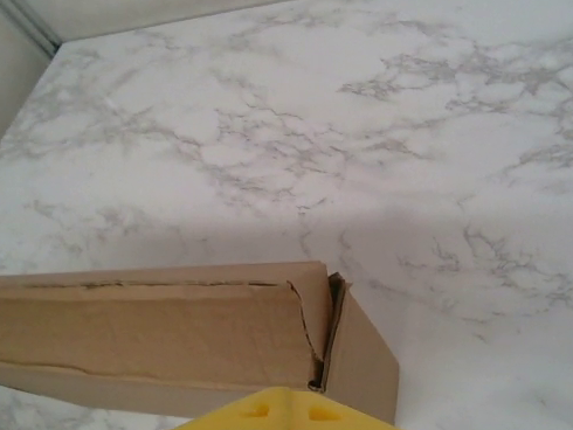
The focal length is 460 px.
Report the depth value at the spot at 12,144. (Unit: inches) Answer: 28 inches
Say the depth of the spot at 264,141. (Unit: inches) Answer: 20 inches
I want to know how far the spot at 57,106 is from the camera. (Unit: inches) Answer: 28 inches
Is the spot at 550,194 farther from the camera than the spot at 207,63, or is it the other way around? Answer: the spot at 207,63
Let me know the depth of the spot at 25,282. (Unit: inches) Answer: 11 inches
Find the depth of the spot at 538,212. (Unit: inches) Answer: 14 inches
Work out how far the spot at 550,194 is from the spot at 25,282. (Unit: inches) Answer: 15 inches
Any idea how far the spot at 57,106 is from the spot at 538,212, in inches? Answer: 26 inches
